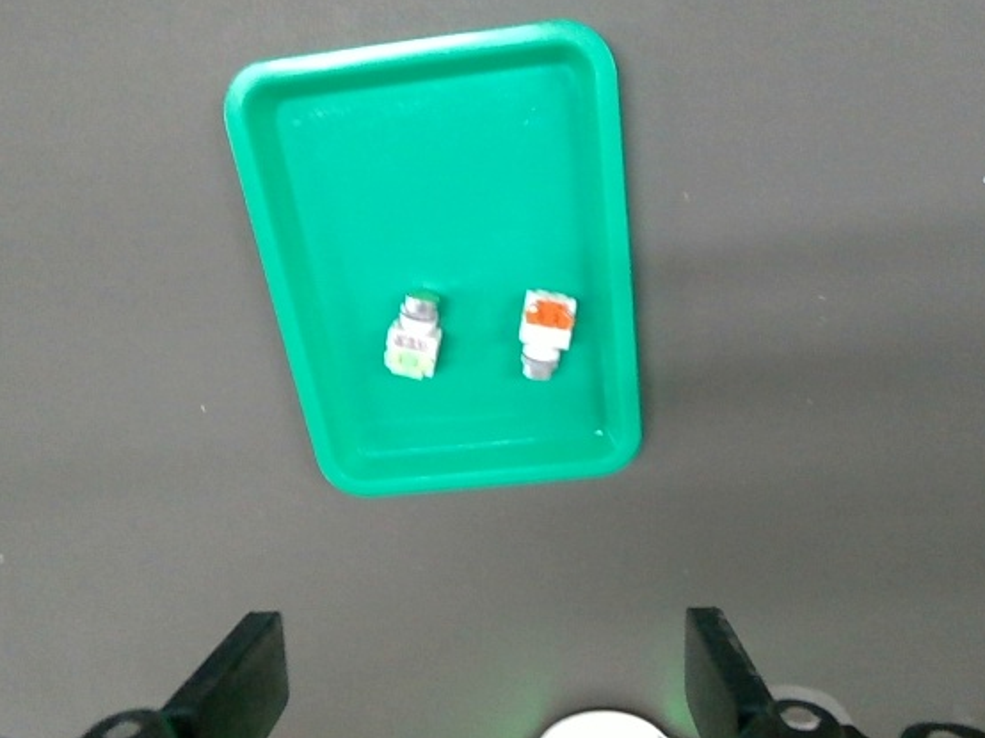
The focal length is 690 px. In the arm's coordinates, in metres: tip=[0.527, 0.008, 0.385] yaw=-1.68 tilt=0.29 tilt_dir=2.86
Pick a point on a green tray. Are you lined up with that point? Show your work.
Green tray: at (472, 120)
Going straight down, the gripper lands at: (542, 295)
Gap right in the picture ≈ -0.049 m
Gap up in the picture ≈ 0.123 m
Picture right, in the arm's axes = (cos(yaw), sin(yaw)) = (cos(-1.68), sin(-1.68)) = (-0.109, -0.994)
Picture up, in the arm's axes = (-sin(yaw), cos(yaw)) = (0.994, -0.109)
Move = gap right × picture right + gap up × picture up = -0.049 × (-0.109, -0.994) + 0.123 × (0.994, -0.109) = (0.128, 0.035) m
Target = tip + move = (0.527, 0.008) + (0.128, 0.035) = (0.655, 0.043) m
Distance to move = √(0.128² + 0.035²) = 0.133 m
Lined up (within 0.02 m)? 0.133 ≥ 0.02, so no
